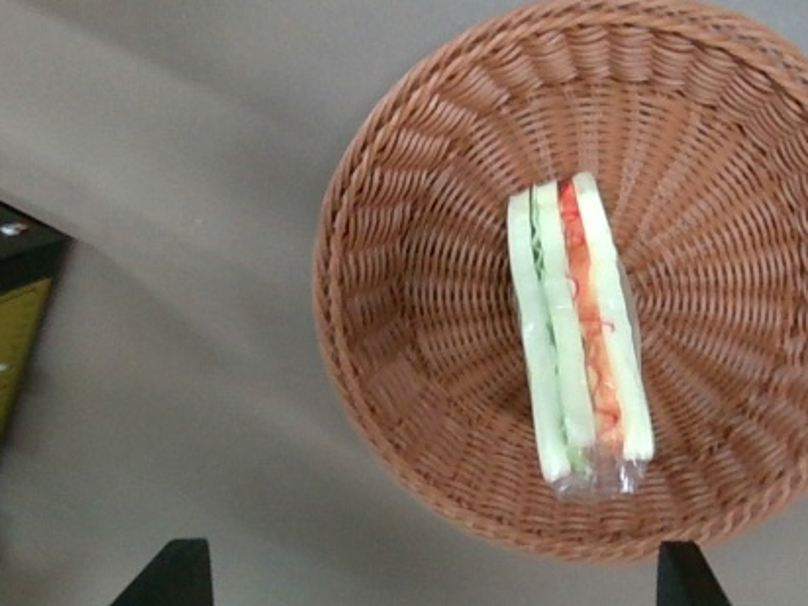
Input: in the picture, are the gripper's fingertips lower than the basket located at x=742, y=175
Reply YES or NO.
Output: YES
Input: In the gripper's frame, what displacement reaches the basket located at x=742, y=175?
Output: 141 millimeters right, 81 millimeters up and 250 millimeters forward
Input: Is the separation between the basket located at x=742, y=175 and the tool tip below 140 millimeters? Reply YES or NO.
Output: NO
